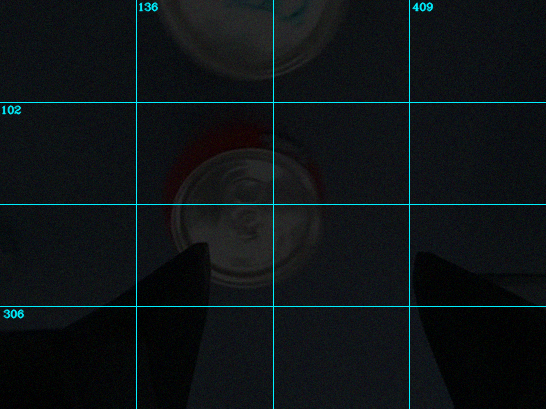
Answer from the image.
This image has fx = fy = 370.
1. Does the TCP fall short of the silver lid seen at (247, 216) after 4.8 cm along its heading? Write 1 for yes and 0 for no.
0
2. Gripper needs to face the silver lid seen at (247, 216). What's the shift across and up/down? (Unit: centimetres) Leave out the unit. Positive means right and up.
-2.5, +0.2
